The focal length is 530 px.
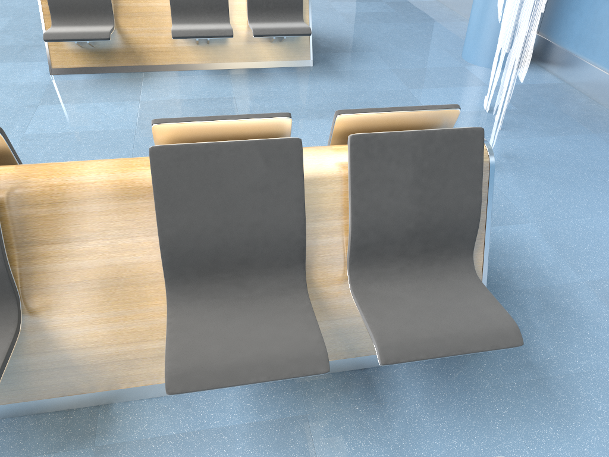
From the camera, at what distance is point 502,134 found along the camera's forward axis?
12.7 ft

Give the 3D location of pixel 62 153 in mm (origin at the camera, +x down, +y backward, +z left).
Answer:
(-481, -3400, 1563)

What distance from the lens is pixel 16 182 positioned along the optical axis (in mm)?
1681

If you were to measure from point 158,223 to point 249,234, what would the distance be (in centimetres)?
30

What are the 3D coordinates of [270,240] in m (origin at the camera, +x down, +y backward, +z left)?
(0.04, -1.80, 0.11)

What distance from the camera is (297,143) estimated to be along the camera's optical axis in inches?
68.3

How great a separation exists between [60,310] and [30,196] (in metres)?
0.40

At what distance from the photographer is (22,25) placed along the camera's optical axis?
5.56 m

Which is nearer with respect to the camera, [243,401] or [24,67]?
[243,401]

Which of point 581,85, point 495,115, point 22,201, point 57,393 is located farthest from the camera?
point 581,85

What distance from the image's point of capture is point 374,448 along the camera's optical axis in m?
1.82

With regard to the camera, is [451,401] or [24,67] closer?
[451,401]

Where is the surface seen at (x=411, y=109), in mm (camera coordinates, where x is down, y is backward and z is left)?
(-442, -1965, -400)

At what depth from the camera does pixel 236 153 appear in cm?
170

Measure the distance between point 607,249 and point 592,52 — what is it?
2.46 metres

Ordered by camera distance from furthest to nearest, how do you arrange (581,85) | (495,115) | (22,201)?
(581,85) > (495,115) > (22,201)

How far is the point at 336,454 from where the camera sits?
180 cm

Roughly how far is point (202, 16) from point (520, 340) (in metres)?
3.91

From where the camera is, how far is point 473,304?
1.84m

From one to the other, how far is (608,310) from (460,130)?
125cm

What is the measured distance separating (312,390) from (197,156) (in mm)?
979

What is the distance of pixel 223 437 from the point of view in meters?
1.84
